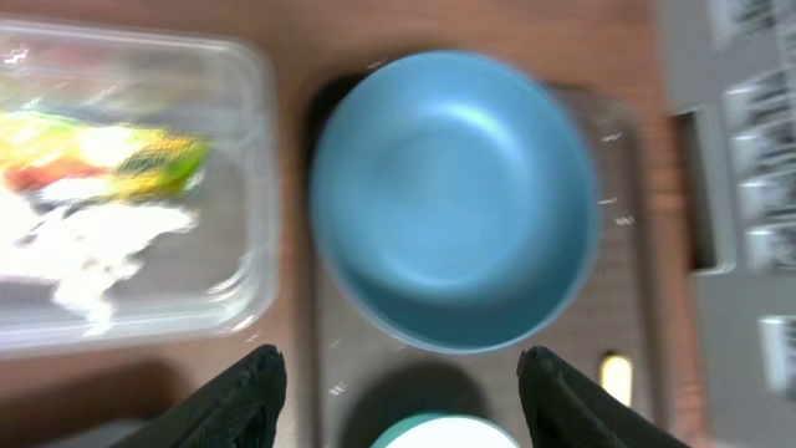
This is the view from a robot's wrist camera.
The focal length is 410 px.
<question>how much do we shift the wrist sideways to center the fingers on the blue plate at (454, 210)</question>
<answer>42 millimetres to the right.</answer>
<question>I need the approach-axis distance from the fingertips to the blue plate.</question>
<answer>About 219 millimetres.</answer>
